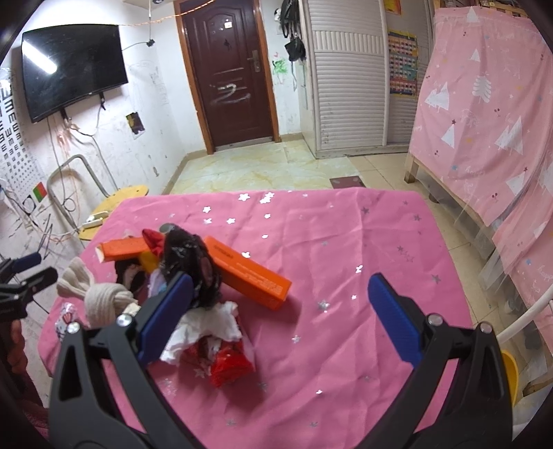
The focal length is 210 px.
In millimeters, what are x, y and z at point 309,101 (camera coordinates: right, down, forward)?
(263, -1050, 1706)

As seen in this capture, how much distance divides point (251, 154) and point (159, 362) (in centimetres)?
232.0

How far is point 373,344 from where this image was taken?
0.477 ft

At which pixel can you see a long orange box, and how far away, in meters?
[249,272], 0.179 meters

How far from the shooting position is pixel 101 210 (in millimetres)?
792

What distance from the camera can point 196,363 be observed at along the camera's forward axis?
14.3 cm

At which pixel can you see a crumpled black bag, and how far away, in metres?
(192, 266), 0.138 metres

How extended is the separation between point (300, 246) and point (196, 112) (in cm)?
245.4

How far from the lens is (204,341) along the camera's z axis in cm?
14.0

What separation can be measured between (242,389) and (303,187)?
1611 millimetres

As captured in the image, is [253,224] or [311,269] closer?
[311,269]

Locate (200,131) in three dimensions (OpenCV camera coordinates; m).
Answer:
(-0.961, -1.042, 2.296)

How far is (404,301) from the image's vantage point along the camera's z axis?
79 mm

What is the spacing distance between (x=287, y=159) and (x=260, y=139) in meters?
0.62

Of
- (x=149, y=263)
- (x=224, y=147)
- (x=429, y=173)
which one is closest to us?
(x=149, y=263)

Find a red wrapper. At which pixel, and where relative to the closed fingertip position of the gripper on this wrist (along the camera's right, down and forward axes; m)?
(229, 366), offset (-0.036, 0.066, -0.011)

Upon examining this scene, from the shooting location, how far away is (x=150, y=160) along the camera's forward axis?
5.284ft

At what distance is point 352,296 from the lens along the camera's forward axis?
186mm

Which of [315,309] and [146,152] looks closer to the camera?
[315,309]

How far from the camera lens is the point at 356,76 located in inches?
58.25
